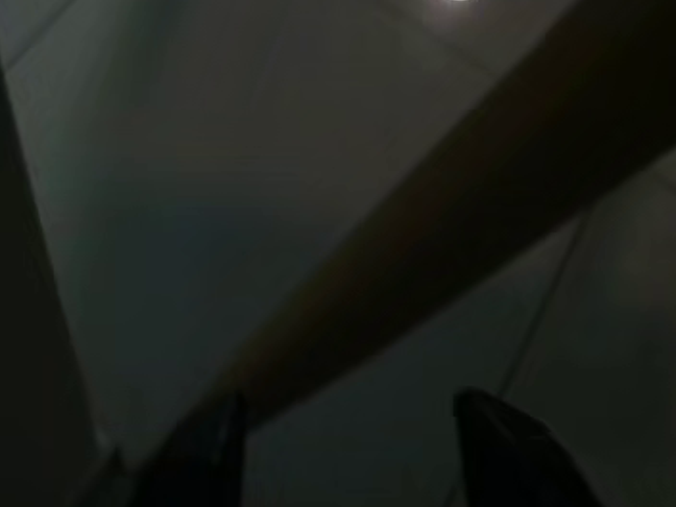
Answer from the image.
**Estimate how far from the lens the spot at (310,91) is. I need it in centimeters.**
85.5 centimeters

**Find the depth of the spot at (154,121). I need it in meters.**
0.809 meters

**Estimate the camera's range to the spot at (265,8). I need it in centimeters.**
88.1 centimeters

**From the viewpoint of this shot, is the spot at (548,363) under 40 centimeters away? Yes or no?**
no

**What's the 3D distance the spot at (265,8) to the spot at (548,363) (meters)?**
0.495 meters

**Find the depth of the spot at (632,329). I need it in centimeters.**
83.3 centimeters

